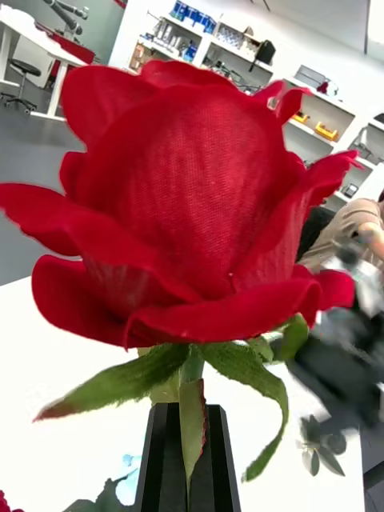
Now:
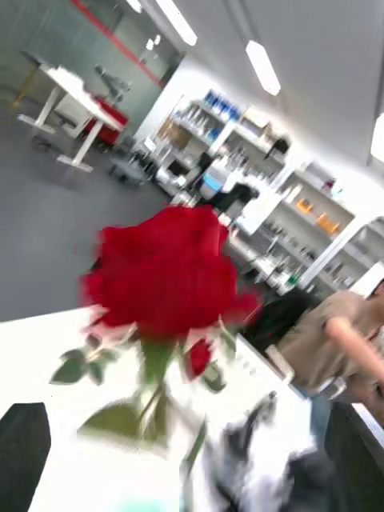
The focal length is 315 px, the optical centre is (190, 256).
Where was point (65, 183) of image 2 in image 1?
[45, 140]
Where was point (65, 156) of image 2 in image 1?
[38, 110]
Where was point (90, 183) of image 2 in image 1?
[71, 135]
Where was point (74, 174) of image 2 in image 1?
[52, 128]
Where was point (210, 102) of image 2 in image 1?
[180, 14]
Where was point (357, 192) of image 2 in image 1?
[355, 88]
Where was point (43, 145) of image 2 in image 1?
[12, 101]
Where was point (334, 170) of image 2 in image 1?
[327, 70]
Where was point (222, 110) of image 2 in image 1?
[195, 21]
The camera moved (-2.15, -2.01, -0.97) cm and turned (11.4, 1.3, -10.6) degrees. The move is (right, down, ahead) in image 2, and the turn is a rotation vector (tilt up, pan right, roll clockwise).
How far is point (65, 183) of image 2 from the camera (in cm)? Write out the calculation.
Same point in image 1: (45, 140)
Lens distortion: small
Corrected for the turn = (45, 140) rotated by (-11.4, -1.3, 10.6) degrees = (62, 182)
Parallax in x = 62 - 65 = -3 px, too small to triangulate
Estimated depth ≈ 366.9 cm
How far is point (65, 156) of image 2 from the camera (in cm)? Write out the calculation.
Same point in image 1: (38, 110)
Lens distortion: small
Corrected for the turn = (38, 110) rotated by (-11.4, -1.3, 10.6) degrees = (63, 156)
Parallax in x = 63 - 65 = -2 px, too small to triangulate
Estimated depth ≈ 435.1 cm
